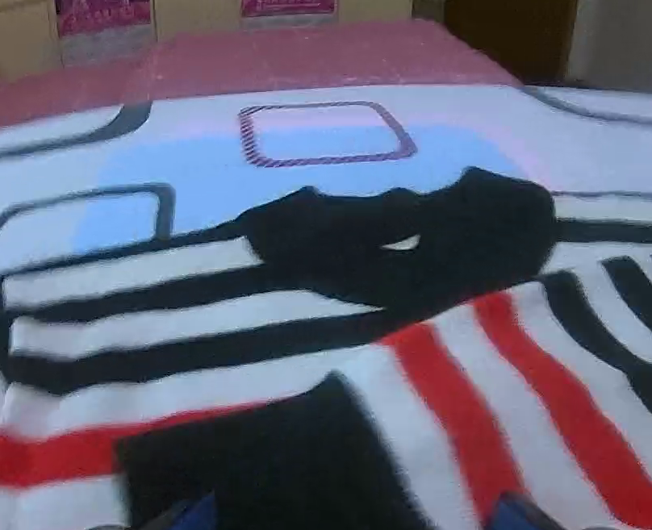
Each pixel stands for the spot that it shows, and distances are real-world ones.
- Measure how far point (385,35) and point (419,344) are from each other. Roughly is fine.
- About 1710 millimeters
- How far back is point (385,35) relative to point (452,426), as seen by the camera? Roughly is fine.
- About 1567 millimeters
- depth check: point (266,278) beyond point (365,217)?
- No
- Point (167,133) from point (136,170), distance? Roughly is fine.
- About 54 millimeters
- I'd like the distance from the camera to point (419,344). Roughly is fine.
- About 181 millimeters
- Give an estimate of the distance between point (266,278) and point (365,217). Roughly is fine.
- About 60 millimeters
